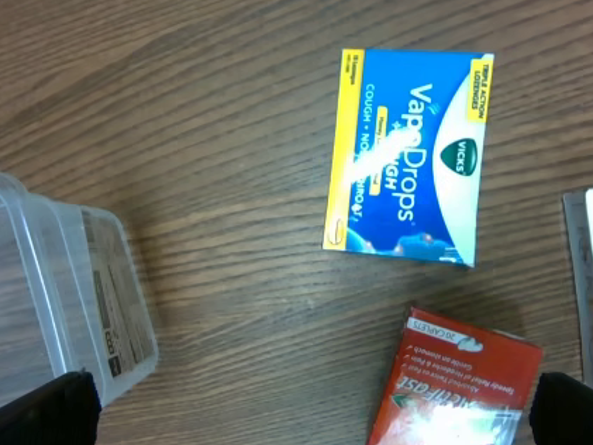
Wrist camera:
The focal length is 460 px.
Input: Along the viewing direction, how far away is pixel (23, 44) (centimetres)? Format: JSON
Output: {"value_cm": 32.1}
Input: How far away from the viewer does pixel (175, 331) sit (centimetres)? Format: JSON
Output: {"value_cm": 29.3}
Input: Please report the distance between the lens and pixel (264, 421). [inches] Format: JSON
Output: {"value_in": 11.1}
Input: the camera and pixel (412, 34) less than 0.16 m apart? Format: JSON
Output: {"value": false}
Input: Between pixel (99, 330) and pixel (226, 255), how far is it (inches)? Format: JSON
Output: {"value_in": 3.5}
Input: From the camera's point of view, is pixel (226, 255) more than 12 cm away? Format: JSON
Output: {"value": true}
